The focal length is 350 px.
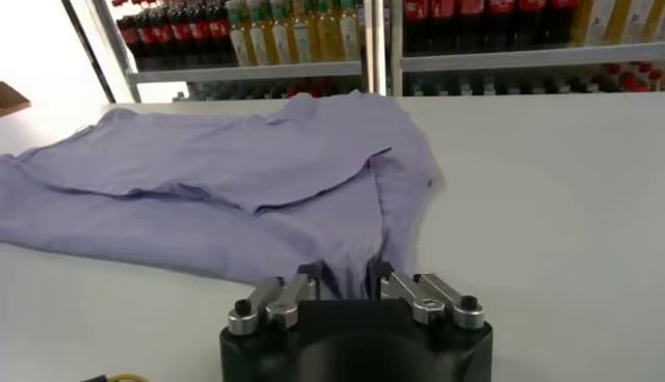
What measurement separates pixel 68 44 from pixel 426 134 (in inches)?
98.47

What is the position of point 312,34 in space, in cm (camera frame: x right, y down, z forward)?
(-7.1, -47.8, 102.4)

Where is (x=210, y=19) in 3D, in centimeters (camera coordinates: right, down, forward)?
(-39.4, -55.1, 107.2)

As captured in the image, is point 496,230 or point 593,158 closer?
point 496,230

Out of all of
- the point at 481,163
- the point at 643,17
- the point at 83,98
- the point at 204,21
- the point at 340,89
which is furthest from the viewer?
the point at 83,98

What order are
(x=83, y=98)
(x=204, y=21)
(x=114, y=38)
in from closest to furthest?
(x=204, y=21)
(x=114, y=38)
(x=83, y=98)

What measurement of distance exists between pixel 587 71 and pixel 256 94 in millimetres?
1122

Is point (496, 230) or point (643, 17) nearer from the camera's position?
point (496, 230)

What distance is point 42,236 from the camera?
0.327m

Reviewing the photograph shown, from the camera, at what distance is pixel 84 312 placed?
25.2cm

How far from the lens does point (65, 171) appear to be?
1.442 feet

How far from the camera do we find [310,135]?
45.1 centimetres

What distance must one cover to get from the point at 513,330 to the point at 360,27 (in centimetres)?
95.2

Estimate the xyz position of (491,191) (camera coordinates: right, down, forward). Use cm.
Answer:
(14.2, -0.3, 31.3)

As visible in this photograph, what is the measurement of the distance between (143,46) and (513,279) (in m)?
1.362

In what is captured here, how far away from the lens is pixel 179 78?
3.925 feet

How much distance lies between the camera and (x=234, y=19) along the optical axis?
3.473 feet

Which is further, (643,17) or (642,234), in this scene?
(643,17)

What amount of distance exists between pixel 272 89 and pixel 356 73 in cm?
43.6

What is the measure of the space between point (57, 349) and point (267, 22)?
1.034m

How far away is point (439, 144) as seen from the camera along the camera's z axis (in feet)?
1.297

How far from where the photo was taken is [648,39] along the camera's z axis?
824 millimetres

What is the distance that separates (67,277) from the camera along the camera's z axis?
28.6cm
